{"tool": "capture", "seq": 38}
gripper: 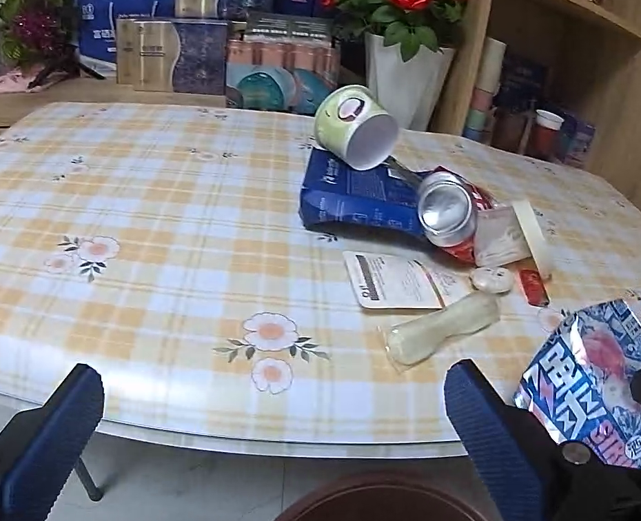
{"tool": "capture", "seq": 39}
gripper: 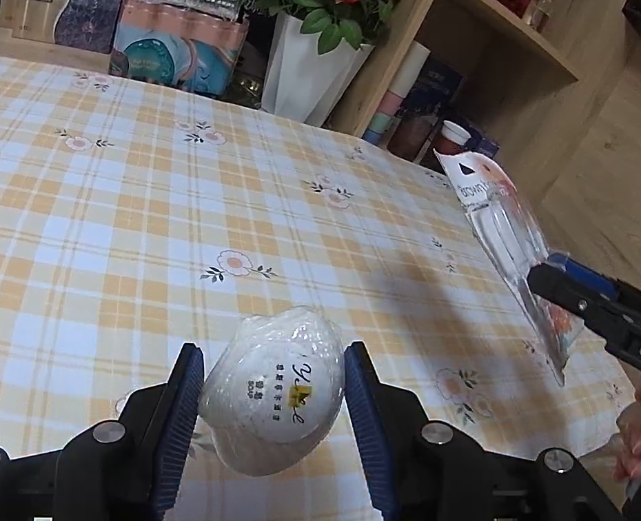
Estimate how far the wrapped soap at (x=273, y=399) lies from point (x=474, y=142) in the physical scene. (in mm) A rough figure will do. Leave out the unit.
960
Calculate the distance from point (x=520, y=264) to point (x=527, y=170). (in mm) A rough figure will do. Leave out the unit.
761
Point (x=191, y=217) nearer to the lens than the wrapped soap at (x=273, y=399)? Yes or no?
No
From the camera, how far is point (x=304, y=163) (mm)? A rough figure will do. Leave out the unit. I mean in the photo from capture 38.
545
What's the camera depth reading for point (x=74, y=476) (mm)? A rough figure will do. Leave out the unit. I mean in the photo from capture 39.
59
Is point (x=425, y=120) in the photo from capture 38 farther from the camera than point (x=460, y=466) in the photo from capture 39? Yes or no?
Yes
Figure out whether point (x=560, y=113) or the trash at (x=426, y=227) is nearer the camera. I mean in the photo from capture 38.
trash at (x=426, y=227)
